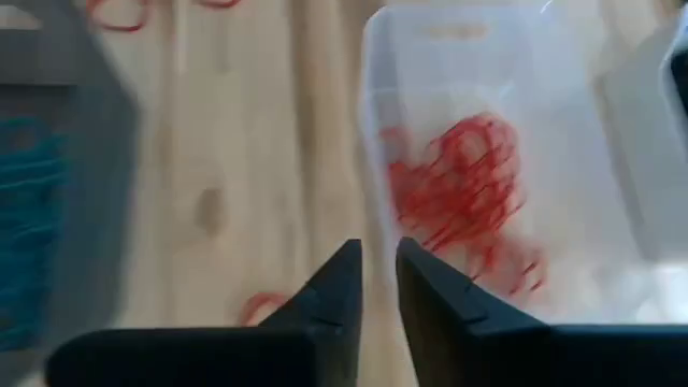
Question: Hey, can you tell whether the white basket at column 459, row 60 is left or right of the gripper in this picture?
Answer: right

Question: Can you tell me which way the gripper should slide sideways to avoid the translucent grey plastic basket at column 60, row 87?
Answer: right

